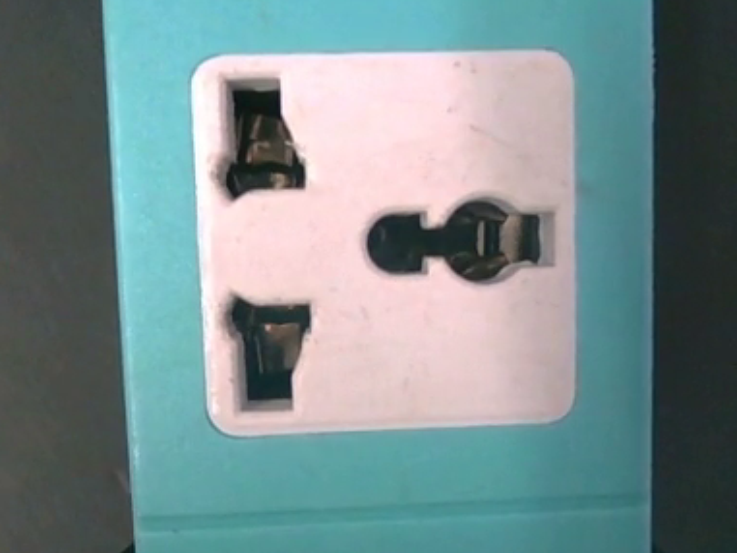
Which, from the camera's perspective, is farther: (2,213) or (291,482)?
(2,213)

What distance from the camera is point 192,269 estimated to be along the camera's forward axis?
0.068 m

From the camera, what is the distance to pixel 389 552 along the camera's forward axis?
7.0cm

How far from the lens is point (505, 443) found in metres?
0.070

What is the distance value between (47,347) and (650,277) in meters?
0.072

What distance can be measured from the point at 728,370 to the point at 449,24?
0.069m

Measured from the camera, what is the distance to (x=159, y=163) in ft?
0.222

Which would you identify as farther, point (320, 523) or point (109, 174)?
point (109, 174)

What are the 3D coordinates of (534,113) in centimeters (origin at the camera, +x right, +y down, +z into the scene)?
(1.5, -1.5, 6.9)

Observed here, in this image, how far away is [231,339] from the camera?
0.069 metres

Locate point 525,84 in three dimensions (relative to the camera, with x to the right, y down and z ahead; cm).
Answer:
(1.4, -1.7, 6.9)

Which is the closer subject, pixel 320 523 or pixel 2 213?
pixel 320 523

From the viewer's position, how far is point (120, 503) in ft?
0.320

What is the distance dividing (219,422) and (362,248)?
0.020 meters

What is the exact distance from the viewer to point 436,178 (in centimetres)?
6.8

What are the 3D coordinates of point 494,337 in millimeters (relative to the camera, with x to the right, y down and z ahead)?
(12, 6, 69)

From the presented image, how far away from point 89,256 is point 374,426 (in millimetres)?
47

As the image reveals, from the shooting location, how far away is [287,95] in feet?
0.222

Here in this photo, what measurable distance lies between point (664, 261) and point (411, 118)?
0.178 feet

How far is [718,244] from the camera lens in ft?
0.349

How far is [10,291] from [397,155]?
5.5 centimetres
